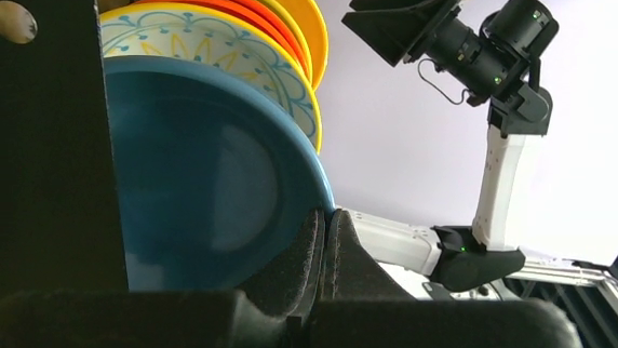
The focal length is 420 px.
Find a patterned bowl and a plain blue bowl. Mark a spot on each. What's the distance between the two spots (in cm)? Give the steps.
Patterned bowl: at (184, 31), depth: about 16.8 cm
Plain blue bowl: at (222, 177), depth: about 16.4 cm
Gap across the image: about 6.0 cm
Depth gap = 16.8 - 16.4 = 0.4 cm
Total distance = sqrt(gap across the image^2 + depth gap^2) = sqrt(6.0^2 + 0.4^2) = 6.0 cm
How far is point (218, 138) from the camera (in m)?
0.156
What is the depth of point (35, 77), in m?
0.087
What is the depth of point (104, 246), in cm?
11.0
